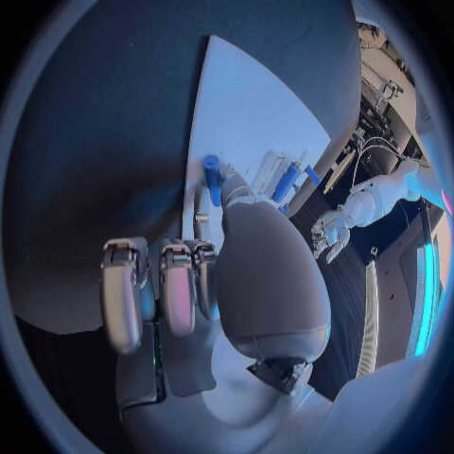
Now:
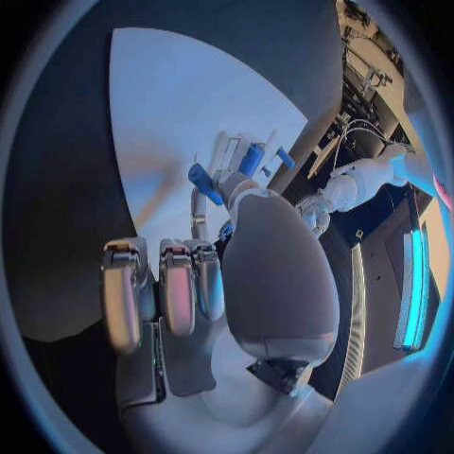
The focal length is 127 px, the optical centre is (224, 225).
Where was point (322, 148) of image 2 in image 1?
[338, 163]
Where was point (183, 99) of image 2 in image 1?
[248, 118]
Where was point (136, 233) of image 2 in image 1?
[181, 236]
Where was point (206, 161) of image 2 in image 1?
[253, 175]
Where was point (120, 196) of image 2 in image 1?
[177, 198]
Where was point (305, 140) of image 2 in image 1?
[327, 158]
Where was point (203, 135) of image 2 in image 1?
[256, 152]
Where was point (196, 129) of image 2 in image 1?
[252, 145]
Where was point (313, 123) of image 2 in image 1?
[335, 141]
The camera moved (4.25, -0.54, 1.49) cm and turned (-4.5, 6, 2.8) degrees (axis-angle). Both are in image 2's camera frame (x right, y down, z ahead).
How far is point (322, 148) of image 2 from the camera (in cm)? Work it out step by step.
Match in image 1: (338, 163)
Lens distortion: too large to triangulate
Depth by eye ~ 113.8 cm
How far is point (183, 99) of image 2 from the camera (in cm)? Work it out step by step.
Match in image 1: (248, 118)
Lens distortion: too large to triangulate
Depth by eye ~ 8.2 cm
